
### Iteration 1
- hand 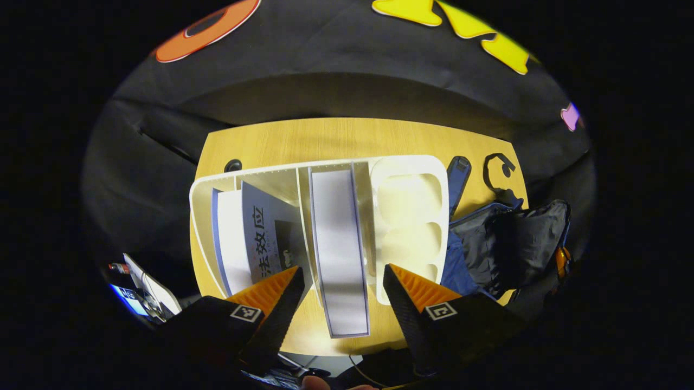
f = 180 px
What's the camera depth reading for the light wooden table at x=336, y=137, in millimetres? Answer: The range from the camera to the light wooden table at x=336, y=137 is 394 mm.

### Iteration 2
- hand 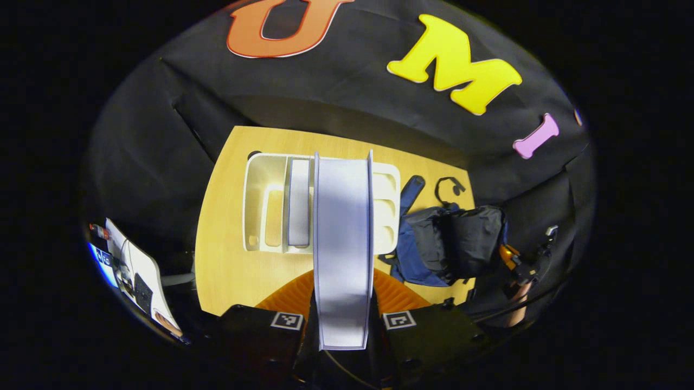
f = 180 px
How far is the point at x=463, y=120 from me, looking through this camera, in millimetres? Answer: The distance between the lens and the point at x=463, y=120 is 403 mm.
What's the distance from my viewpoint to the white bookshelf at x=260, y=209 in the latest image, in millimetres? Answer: The white bookshelf at x=260, y=209 in the latest image is at a depth of 435 mm.
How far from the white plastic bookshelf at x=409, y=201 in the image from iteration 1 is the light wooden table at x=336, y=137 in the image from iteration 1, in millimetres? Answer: A string stretched from the light wooden table at x=336, y=137 in the image from iteration 1 to the white plastic bookshelf at x=409, y=201 in the image from iteration 1 would measure 280 mm.

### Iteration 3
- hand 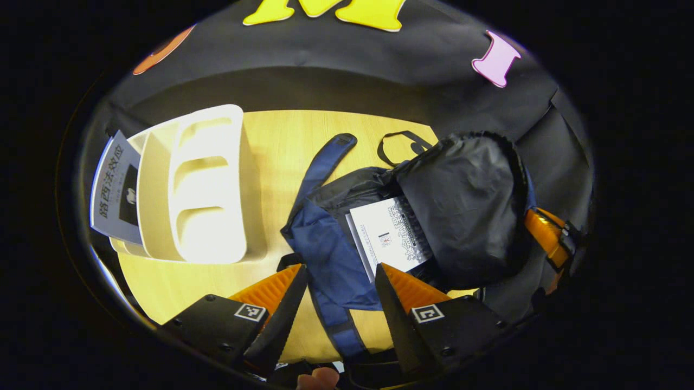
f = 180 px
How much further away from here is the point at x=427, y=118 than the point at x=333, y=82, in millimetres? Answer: From the camera, the point at x=427, y=118 is more distant than the point at x=333, y=82 by 191 mm.
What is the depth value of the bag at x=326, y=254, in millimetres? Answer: The bag at x=326, y=254 appears at a camera distance of 282 mm.
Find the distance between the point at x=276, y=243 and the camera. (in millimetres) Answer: Measured from the camera, the point at x=276, y=243 is 295 mm away.

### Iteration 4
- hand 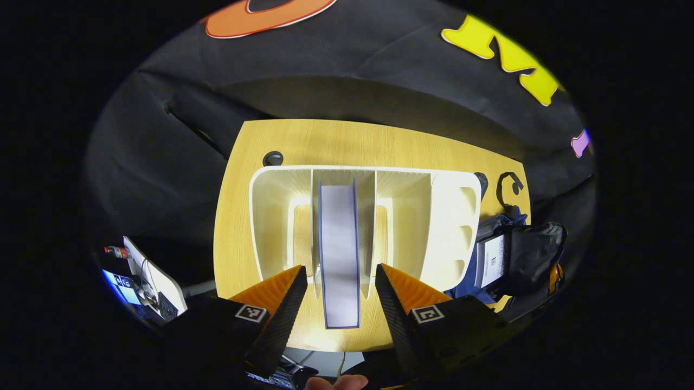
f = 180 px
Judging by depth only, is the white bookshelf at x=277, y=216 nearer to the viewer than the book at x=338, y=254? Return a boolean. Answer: false
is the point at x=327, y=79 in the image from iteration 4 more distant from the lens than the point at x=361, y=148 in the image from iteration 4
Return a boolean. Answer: false

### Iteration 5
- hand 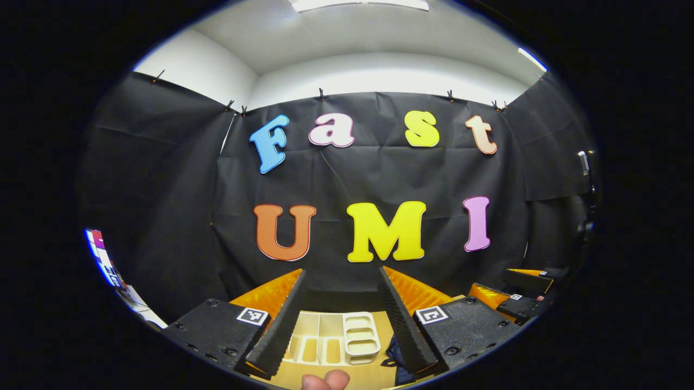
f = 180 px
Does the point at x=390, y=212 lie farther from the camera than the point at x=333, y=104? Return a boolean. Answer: false
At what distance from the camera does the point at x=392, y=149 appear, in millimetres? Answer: Looking through the camera, the point at x=392, y=149 is about 724 mm away.
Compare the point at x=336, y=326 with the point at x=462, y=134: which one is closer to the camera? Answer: Between the point at x=336, y=326 and the point at x=462, y=134, the lens is nearest to the point at x=336, y=326.
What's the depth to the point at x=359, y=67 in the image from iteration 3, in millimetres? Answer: The point at x=359, y=67 in the image from iteration 3 appears at a camera distance of 287 mm.
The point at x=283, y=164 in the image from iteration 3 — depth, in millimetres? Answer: The point at x=283, y=164 in the image from iteration 3 sits 358 mm from the camera.
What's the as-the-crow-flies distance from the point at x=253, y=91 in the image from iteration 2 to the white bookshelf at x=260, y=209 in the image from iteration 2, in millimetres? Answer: From the point at x=253, y=91 in the image from iteration 2 to the white bookshelf at x=260, y=209 in the image from iteration 2 it is 396 mm.
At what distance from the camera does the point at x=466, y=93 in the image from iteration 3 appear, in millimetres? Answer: The camera sees the point at x=466, y=93 in the image from iteration 3 at a depth of 341 mm.
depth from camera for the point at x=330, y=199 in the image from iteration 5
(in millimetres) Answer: From where the picture was taken, the point at x=330, y=199 in the image from iteration 5 is about 709 mm away.
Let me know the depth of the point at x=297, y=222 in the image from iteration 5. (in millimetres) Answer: The image puts the point at x=297, y=222 in the image from iteration 5 at a depth of 700 mm.
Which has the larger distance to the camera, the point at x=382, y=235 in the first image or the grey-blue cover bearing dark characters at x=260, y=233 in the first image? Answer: Of the point at x=382, y=235 in the first image and the grey-blue cover bearing dark characters at x=260, y=233 in the first image, the one sitting further away is the point at x=382, y=235 in the first image.
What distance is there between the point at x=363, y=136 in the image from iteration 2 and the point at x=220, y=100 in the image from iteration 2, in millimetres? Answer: The point at x=363, y=136 in the image from iteration 2 and the point at x=220, y=100 in the image from iteration 2 are 545 mm apart.
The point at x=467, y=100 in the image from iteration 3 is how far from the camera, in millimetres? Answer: The distance between the lens and the point at x=467, y=100 in the image from iteration 3 is 378 mm.
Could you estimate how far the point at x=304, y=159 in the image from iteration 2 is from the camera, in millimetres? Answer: In camera coordinates, the point at x=304, y=159 in the image from iteration 2 has a depth of 340 mm.
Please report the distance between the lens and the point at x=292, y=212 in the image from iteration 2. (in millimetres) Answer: Along the camera's viewing axis, the point at x=292, y=212 in the image from iteration 2 is 253 mm out.
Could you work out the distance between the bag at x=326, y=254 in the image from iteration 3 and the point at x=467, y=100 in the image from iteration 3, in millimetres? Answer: The bag at x=326, y=254 in the image from iteration 3 and the point at x=467, y=100 in the image from iteration 3 sit about 657 mm from each other.
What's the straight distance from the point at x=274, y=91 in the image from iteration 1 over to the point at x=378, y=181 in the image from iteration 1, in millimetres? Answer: The 3D distance between the point at x=274, y=91 in the image from iteration 1 and the point at x=378, y=181 in the image from iteration 1 comes to 312 mm.
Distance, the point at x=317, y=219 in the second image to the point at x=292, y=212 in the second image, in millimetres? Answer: The 3D distance between the point at x=317, y=219 in the second image and the point at x=292, y=212 in the second image comes to 156 mm.
